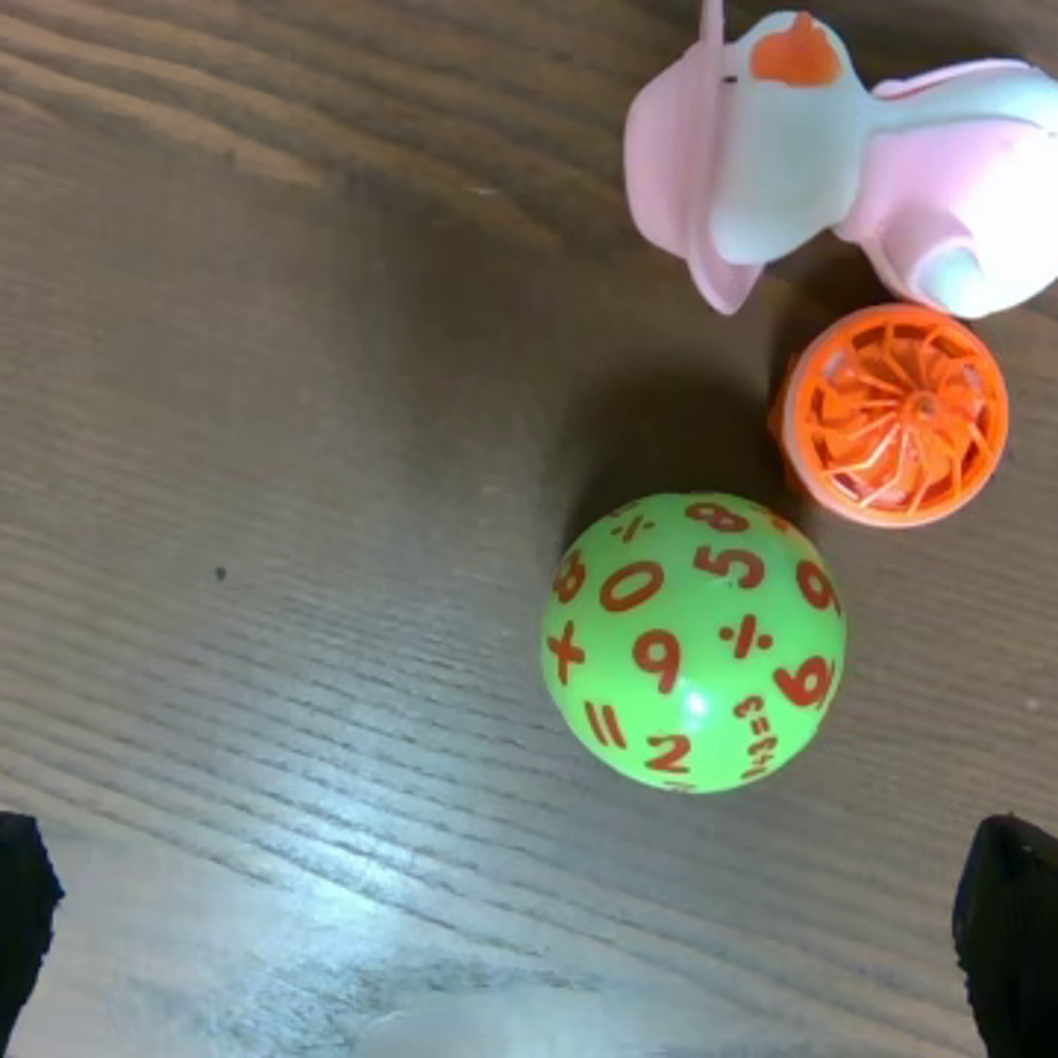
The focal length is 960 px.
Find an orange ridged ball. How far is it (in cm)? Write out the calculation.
Pixel: (891, 418)
Edges: (780, 415), (1006, 415)
Span in the image = 1006 - 780 = 226 px
True span ≈ 5.2 cm
Distance = focal length · true span / span in the image = 960 · 5.2 / 226 = 22.1 cm
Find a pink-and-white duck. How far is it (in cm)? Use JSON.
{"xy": [865, 177], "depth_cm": 20.3}
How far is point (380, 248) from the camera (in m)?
0.245
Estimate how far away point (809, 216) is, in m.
0.205
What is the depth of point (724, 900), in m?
0.249
